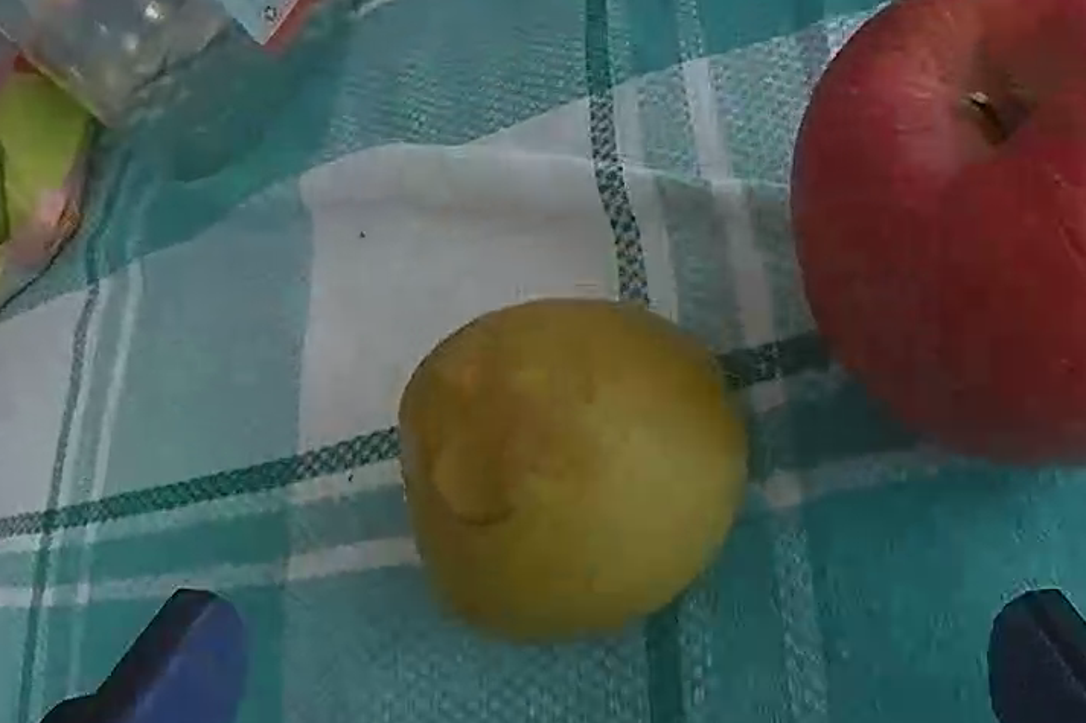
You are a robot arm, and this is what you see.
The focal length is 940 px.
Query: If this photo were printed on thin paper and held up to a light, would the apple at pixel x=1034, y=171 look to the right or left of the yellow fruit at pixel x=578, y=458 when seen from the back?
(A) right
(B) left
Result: B
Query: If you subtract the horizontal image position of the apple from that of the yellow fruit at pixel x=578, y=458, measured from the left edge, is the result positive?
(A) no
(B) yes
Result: A
